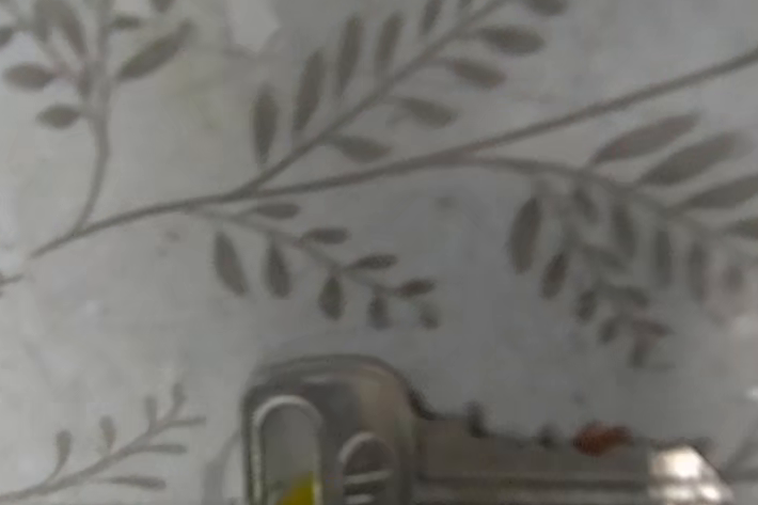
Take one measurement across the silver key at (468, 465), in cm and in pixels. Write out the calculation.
Actual span ≈ 5.1 cm
Opposite edges: (247, 475), (699, 455)
Apparent span = √((699 − 247)² + (475 − 455)²) = 452 px
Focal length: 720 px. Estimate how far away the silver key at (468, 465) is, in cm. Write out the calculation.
Distance = focal length × actual span / apparent span = 720 × 5.1 / 452 = 8.1 cm
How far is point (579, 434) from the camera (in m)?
0.079
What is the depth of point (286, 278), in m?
0.079
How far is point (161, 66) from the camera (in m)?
0.074
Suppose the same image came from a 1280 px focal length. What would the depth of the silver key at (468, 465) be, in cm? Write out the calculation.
Distance = focal length × actual span / apparent span = 1280 × 5.1 / 452 = 14.4 cm
